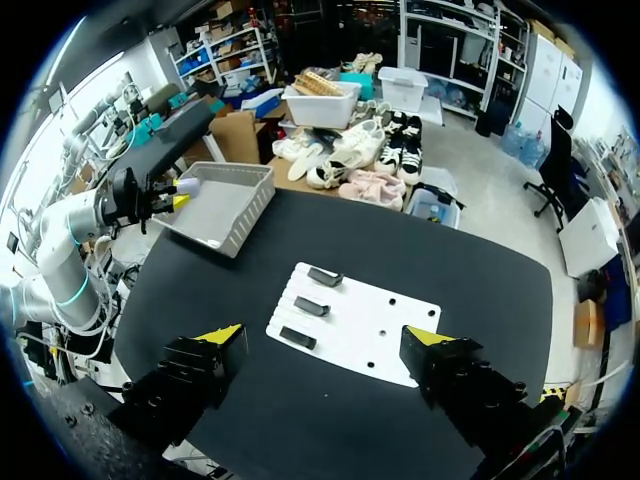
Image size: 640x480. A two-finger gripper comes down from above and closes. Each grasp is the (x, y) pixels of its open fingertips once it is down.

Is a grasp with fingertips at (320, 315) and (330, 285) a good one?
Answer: No

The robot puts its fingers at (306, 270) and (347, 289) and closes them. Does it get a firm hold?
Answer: Yes

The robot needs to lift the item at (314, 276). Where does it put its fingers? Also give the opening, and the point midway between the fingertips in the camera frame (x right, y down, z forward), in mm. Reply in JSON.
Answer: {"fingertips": [[322, 289], [329, 270]], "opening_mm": 40, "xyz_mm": [3, 55, 396]}

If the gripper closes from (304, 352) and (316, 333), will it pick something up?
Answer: Yes

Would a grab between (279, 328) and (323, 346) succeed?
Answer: Yes

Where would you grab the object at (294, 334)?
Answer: [[295, 349], [304, 328]]

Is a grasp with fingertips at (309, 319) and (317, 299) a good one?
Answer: Yes

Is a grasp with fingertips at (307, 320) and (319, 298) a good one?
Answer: Yes

